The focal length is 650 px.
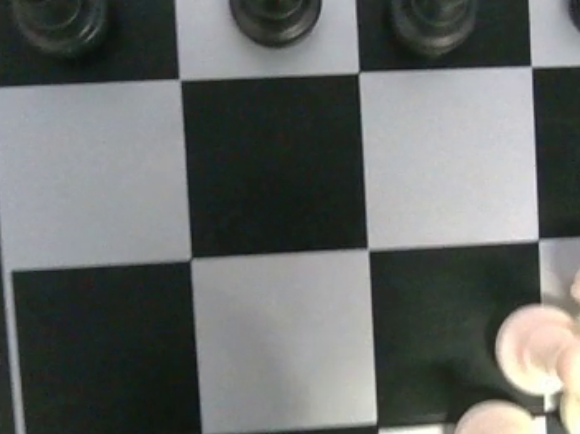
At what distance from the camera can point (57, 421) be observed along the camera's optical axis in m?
0.115

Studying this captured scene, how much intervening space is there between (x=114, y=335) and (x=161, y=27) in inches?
2.16

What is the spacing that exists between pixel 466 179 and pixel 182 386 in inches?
2.50

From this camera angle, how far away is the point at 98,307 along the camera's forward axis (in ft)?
0.379

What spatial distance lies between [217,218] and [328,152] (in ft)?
0.075

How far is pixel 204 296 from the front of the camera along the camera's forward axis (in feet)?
0.379

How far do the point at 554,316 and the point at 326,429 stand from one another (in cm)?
4.5

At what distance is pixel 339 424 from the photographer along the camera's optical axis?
4.53 inches

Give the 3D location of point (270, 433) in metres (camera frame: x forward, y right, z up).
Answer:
(0.115, -0.004, -0.039)

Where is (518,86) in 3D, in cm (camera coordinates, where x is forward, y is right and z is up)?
(11.7, 4.1, 2.4)

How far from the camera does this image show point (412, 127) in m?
0.117

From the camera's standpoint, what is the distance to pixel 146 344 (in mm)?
115

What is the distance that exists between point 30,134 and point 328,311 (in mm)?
61

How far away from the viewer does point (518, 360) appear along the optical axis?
0.109 meters

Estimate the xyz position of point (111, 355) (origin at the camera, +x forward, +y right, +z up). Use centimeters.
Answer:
(11.5, -3.2, -2.5)

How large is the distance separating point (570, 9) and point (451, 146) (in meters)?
0.033

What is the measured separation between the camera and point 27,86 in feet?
0.383

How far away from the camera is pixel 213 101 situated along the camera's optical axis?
0.383 feet
